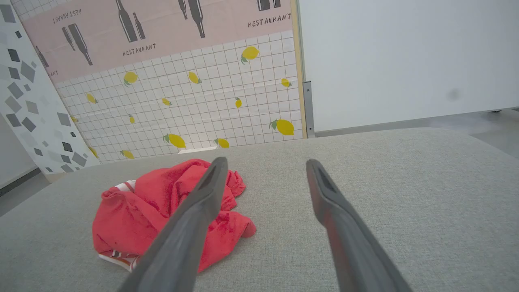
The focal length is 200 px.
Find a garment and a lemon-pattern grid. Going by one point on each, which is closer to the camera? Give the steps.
Garment: at (141, 202), depth ~ 23.1 cm
Lemon-pattern grid: at (189, 86), depth ~ 93.4 cm
Compare the depths: 23.1 < 93.4
Answer: garment
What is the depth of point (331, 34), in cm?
94.5
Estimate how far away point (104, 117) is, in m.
1.051
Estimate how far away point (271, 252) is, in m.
0.226
